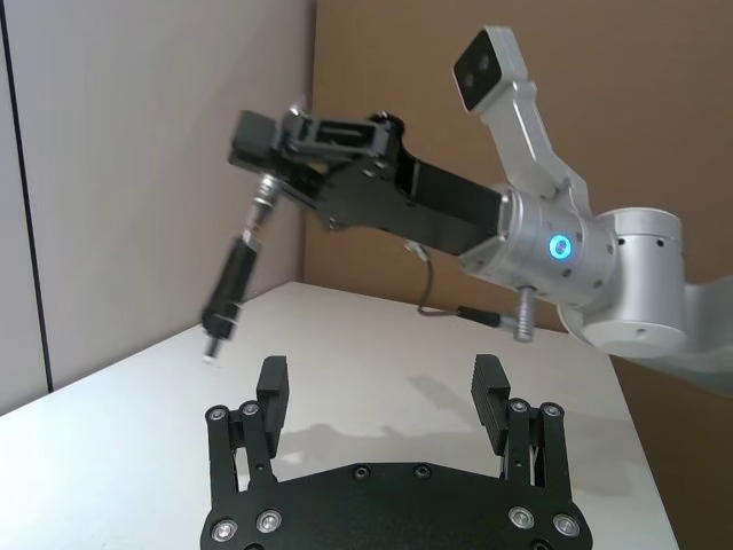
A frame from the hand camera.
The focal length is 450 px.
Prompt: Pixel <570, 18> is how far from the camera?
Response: 57.9 centimeters, roughly.

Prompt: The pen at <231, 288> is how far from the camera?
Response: 20.4 centimeters, roughly.

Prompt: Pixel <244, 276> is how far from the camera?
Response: 20.8 centimeters, roughly.

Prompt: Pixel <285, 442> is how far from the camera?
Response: 37.4 centimeters, roughly.

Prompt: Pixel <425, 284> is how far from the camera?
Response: 75.4 centimeters, roughly.

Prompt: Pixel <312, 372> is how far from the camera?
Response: 49.7 centimeters, roughly.

